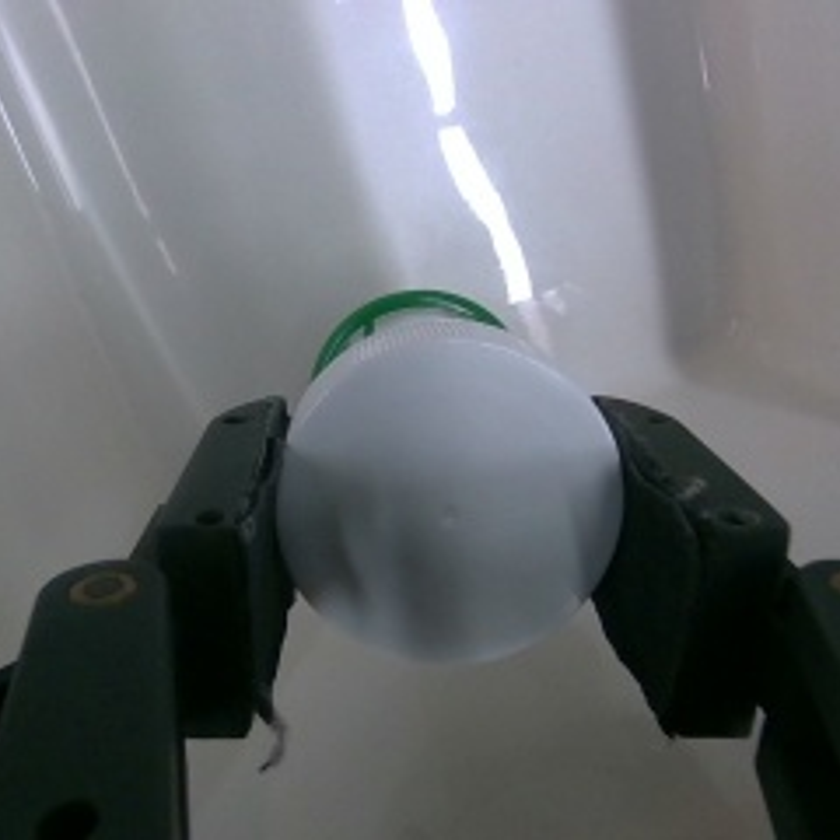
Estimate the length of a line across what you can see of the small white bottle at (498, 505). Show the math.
Physical span ≈ 4.1 cm
Opposite edges: (288, 435), (614, 544)
Apparent span = √((614 - 288)² + (544 - 435)²) = 344 px
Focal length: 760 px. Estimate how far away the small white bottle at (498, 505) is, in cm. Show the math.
Depth = focal length × physical span / apparent span = 760 × 4.1 / 344 = 9.1 cm
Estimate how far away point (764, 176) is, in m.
0.17
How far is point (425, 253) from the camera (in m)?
0.18
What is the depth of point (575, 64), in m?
0.17
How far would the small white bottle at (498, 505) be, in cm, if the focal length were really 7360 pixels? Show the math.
Depth = focal length × physical span / apparent span = 7360 × 4.1 / 344 = 87.7 cm
